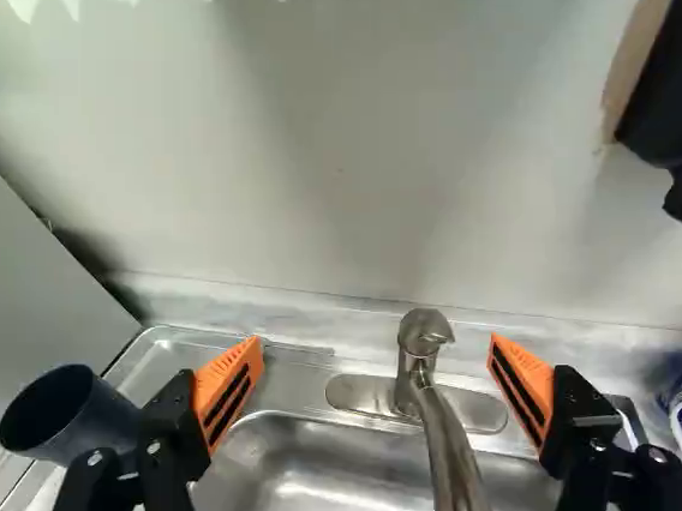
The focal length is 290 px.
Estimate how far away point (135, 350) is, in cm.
48.0
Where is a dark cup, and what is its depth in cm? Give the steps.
Pixel: (103, 421)
Endpoints: (60, 464), (84, 366)
Apparent size = sqrt((84 - 60)**2 + (464 - 366)**2) = 101 px
True size ~ 9.3 cm
Distance from the camera = focal length * true size / apparent size = 290 * 9.3 / 101 = 26.7 cm
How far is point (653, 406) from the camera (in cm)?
39.5
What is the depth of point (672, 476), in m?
0.091
